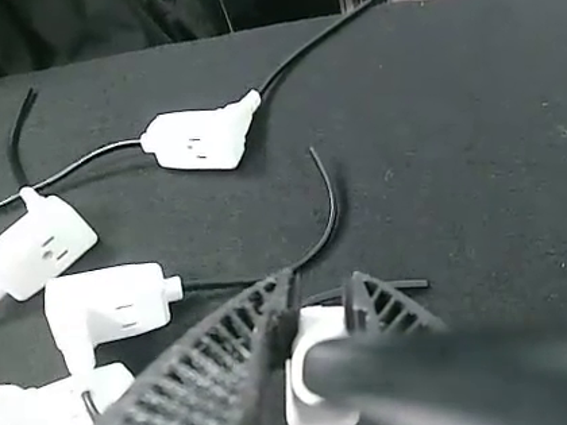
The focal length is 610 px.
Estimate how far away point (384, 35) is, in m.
0.397
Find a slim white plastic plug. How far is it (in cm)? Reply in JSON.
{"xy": [110, 304], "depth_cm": 26.3}
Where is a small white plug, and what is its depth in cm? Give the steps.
Pixel: (197, 139)
Edge pixels: (197, 110), (213, 169)
Apparent size = √((213 - 197)² + (169 - 110)²) = 61 px
Physical size ≈ 3.3 cm
Depth = focal length × physical size / apparent size = 610 × 3.3 / 61 = 33.0 cm
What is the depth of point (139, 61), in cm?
42.7
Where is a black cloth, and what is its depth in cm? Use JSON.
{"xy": [563, 149], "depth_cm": 30.9}
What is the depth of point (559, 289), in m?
0.260
